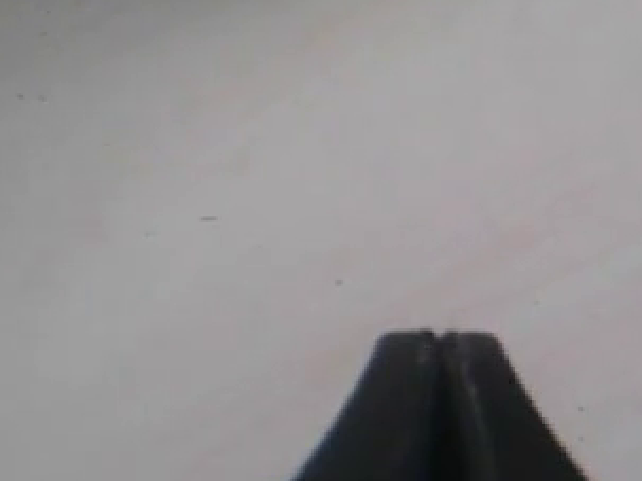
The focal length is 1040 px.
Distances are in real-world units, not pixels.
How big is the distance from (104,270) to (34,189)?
0.03 m

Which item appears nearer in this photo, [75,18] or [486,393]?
[486,393]

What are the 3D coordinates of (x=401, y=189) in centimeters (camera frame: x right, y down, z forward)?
(2.3, -1.4, 29.3)

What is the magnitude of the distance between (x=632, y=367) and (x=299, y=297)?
9.5 centimetres

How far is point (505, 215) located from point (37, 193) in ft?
0.43

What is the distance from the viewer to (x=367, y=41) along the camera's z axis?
294 mm

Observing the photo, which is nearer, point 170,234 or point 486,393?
point 486,393

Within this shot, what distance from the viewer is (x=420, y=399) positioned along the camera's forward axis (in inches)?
3.92

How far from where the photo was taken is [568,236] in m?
0.29

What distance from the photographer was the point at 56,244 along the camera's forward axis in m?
0.30

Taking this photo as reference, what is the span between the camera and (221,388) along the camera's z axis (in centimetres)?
29.6

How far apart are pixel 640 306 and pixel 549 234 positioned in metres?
0.03

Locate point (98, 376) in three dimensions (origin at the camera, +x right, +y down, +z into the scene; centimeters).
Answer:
(-6.0, 3.6, 29.8)

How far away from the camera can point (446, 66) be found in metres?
0.29

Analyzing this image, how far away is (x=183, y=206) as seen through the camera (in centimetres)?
29.7

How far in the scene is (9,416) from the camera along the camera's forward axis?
11.80 inches

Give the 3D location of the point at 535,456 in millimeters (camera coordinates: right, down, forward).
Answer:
(18, 18, 89)

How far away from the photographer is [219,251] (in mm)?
297

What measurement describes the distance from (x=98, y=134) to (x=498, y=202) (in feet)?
0.37

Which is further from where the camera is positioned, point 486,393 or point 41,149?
point 41,149
